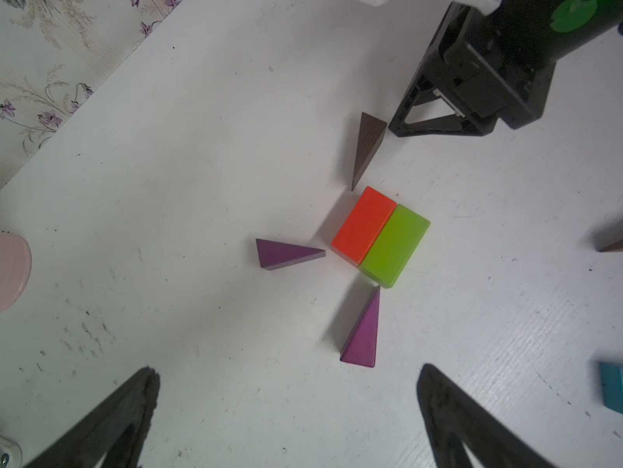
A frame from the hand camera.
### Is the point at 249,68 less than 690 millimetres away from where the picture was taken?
Yes

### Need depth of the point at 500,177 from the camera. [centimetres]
About 25.5 centimetres from the camera.

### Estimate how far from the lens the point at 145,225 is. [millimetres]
That's 280 millimetres.

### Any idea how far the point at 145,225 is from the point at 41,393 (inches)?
roughly 7.6 inches

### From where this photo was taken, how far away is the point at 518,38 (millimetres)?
Estimated at 153 millimetres.

